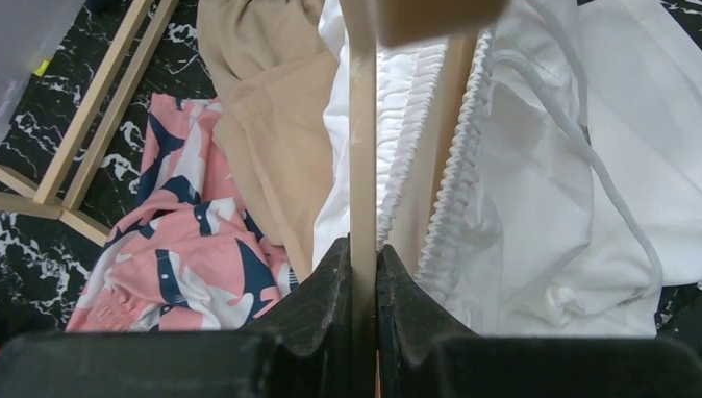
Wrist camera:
[request] Estimate the distance that separates the surface at (10,153) and the surface at (695,137). (in meters) Digits only.
[reply] 0.735
[request] Check which of the surface at (469,154) and the surface at (333,305) is farther from the camera.
[reply] surface at (469,154)
[request] Pick the farther one: the surface at (206,230) or the surface at (4,329).
[reply] surface at (4,329)
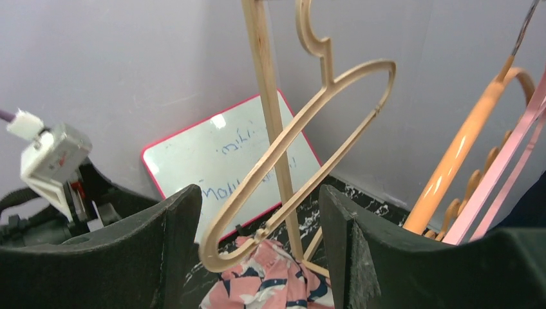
[request] Estimate the distance that separates the surface at (165,196) and the surface at (420,46). (in meters) Digits only.
[reply] 0.653
[request] Check which of the surface at (74,84) and the surface at (165,196) is farther from the camera.
[reply] surface at (165,196)
[request] Pick the farther one: the surface at (167,288) or the surface at (121,41).
[reply] surface at (121,41)
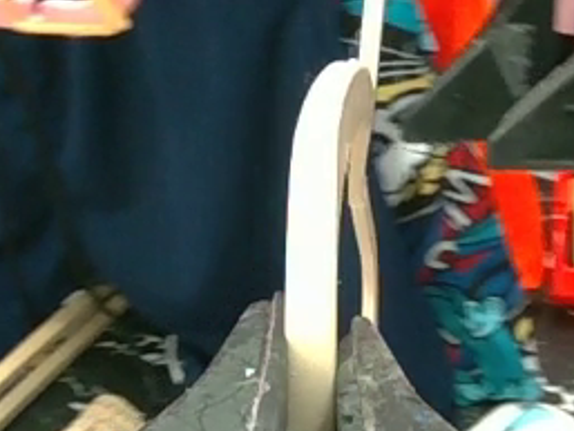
[request] Estimate the distance that separates the surface at (445,338) and the surface at (206,391). (in meters) Digits only.
[reply] 0.602
[request] Check which of the surface at (206,391) and the surface at (141,106) is farther from the camera.
[reply] surface at (141,106)
[request] Pick the farther one: the surface at (121,173) or the surface at (249,331).
[reply] surface at (121,173)
